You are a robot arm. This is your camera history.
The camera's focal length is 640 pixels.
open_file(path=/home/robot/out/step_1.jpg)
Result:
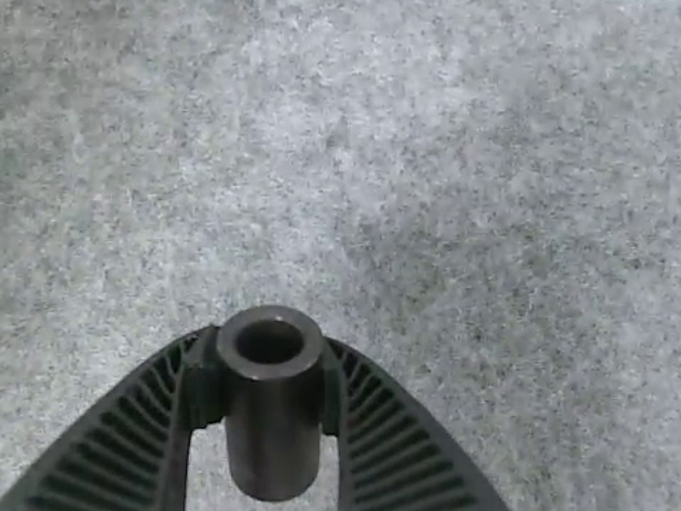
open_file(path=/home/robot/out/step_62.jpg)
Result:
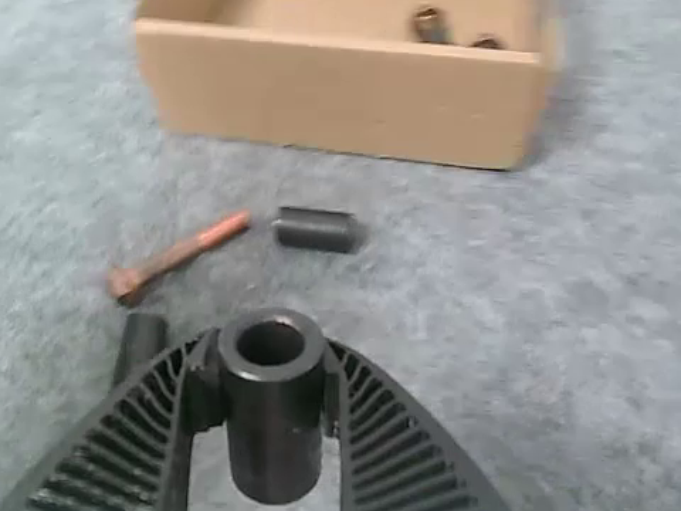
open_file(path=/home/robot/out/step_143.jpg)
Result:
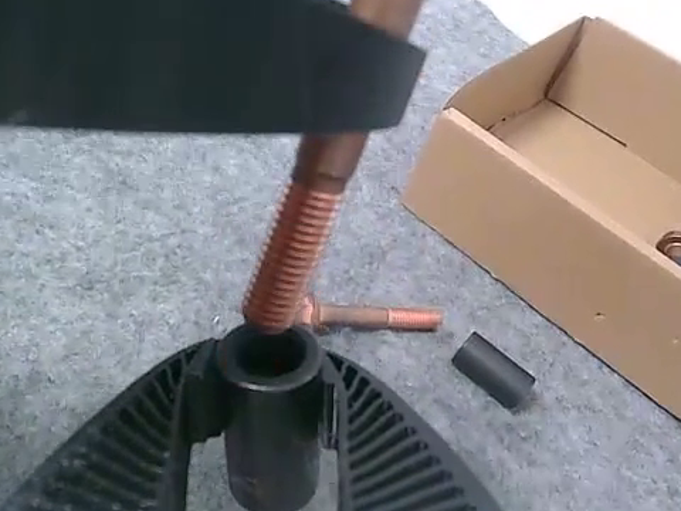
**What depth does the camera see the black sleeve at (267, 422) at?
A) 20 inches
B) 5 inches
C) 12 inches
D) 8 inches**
B

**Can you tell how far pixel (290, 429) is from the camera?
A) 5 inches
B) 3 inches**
A

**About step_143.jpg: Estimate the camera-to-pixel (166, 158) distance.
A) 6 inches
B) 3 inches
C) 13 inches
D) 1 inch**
C

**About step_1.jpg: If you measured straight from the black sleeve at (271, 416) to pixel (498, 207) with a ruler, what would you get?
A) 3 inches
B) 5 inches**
B

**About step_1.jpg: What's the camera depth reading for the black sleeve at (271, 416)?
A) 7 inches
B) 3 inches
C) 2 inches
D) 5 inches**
D

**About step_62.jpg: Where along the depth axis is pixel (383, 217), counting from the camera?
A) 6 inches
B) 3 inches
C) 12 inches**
C

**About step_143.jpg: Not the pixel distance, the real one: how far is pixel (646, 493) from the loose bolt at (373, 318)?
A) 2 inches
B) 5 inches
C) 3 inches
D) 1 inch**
B

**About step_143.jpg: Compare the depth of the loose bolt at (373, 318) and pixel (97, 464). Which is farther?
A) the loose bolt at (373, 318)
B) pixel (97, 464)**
A

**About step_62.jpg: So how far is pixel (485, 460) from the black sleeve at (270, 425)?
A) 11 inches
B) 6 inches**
B

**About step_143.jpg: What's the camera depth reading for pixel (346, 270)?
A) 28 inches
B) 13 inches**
B

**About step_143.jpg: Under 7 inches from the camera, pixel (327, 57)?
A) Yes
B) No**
A

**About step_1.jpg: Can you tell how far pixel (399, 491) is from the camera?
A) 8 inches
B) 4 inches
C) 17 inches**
B

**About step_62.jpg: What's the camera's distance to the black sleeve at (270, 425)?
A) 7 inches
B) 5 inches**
B

